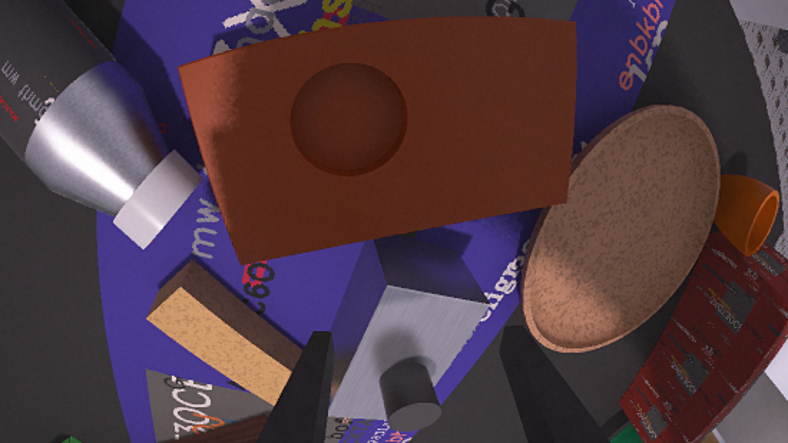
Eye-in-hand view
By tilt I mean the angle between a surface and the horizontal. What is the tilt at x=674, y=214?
approximately 0°

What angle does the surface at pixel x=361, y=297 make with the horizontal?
approximately 90°

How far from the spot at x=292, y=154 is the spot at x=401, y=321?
approximately 2.5 in

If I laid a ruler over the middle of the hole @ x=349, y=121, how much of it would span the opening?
approximately 1.2 in

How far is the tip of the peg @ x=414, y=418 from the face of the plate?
approximately 0.7 in

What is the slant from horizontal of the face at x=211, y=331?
approximately 0°

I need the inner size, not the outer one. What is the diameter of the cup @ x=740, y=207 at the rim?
approximately 1.6 in

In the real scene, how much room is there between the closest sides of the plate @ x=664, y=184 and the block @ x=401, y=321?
approximately 1.1 in

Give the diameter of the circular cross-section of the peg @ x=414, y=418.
approximately 0.8 in

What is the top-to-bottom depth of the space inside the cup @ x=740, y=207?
approximately 1.4 in

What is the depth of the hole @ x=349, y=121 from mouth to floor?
approximately 0.2 in

